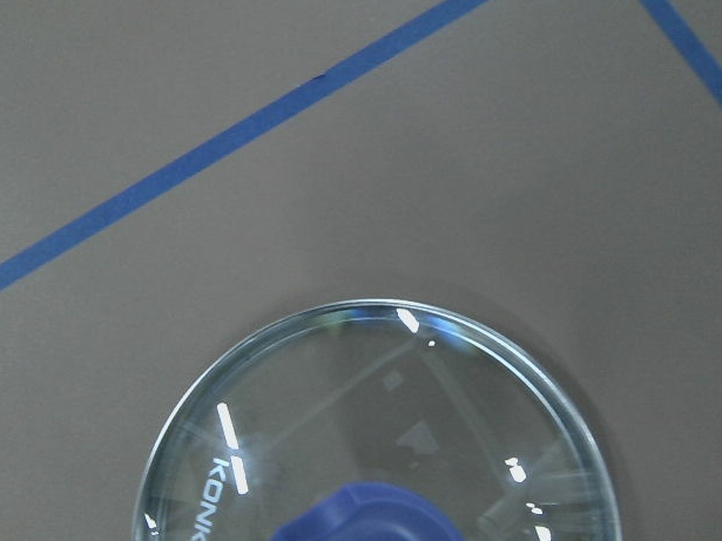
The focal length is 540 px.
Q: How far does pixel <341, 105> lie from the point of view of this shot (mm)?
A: 231
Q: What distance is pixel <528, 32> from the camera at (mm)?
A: 230
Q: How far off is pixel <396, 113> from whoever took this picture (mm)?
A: 229
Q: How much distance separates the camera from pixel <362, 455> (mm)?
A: 210
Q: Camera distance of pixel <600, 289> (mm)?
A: 214
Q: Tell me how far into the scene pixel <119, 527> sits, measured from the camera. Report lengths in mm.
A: 213
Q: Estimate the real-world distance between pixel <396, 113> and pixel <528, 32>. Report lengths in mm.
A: 66
